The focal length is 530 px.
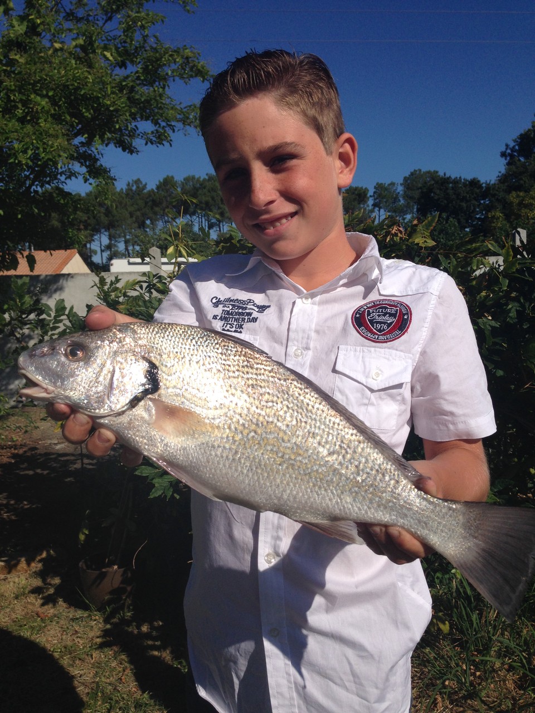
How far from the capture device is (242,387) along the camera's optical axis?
5.73ft

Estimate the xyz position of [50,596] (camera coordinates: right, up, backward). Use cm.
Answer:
(-186, -206, -453)

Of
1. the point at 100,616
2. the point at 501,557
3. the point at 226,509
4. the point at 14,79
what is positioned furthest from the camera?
the point at 14,79

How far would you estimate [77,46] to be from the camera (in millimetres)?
8188

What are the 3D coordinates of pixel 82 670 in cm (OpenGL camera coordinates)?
(-131, -223, -374)

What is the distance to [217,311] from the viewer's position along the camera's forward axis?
208cm

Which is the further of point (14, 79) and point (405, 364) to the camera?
point (14, 79)

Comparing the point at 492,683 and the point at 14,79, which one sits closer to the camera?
the point at 492,683

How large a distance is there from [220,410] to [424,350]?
73 centimetres

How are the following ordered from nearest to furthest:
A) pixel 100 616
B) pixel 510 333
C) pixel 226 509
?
1. pixel 226 509
2. pixel 510 333
3. pixel 100 616

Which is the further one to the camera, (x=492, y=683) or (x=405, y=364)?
(x=492, y=683)

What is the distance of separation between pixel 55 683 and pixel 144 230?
3081 inches

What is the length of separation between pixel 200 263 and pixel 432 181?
6897 centimetres

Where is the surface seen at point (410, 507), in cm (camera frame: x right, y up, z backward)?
(44, -47, -164)

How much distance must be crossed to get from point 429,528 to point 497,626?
2.32 meters

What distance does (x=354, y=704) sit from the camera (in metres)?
1.74

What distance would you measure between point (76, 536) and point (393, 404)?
4371 millimetres

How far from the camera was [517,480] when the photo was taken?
329 cm

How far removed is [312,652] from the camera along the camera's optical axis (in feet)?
5.73

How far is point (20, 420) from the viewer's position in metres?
9.33

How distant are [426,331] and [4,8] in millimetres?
8268

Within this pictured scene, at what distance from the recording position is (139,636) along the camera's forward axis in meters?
4.09

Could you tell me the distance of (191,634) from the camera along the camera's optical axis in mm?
2010
